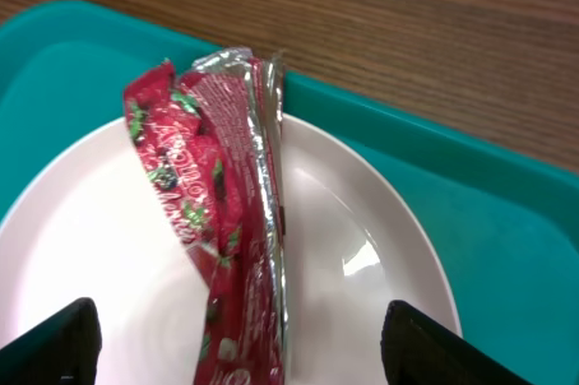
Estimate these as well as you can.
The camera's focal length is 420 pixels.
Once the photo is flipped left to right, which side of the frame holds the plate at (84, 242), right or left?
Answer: right
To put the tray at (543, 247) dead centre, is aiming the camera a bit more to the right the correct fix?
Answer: yes
